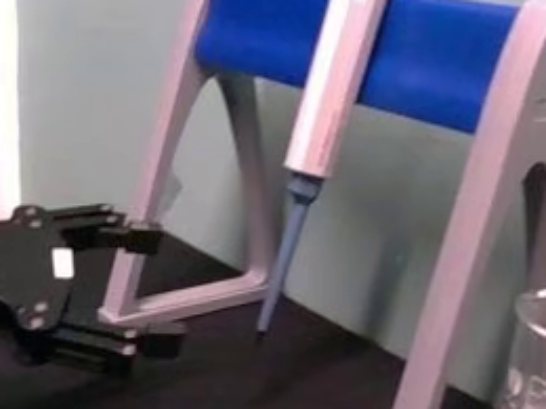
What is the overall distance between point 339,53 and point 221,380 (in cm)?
23.7

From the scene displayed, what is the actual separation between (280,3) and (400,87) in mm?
122

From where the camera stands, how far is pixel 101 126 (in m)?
0.944

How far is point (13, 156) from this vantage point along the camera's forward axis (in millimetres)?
1115

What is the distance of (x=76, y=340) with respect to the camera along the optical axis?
37.7cm

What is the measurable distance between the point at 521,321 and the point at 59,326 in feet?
0.742

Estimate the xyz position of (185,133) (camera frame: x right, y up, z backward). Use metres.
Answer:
(-0.083, 0.068, -0.823)

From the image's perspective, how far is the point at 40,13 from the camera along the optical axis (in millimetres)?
1023

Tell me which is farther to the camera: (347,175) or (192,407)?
(347,175)

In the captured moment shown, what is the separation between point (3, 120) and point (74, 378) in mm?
627

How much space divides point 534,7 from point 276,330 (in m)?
0.339

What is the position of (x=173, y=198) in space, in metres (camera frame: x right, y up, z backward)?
(-0.099, 0.005, -0.850)

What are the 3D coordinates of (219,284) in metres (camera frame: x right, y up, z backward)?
(-0.044, -0.068, -0.697)

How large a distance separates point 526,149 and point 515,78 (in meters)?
0.036

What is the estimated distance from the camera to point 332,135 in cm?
46.8

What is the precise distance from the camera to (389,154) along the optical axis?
0.615 metres

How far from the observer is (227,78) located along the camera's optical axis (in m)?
0.629

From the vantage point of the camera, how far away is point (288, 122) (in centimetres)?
70.5

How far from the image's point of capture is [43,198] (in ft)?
3.556
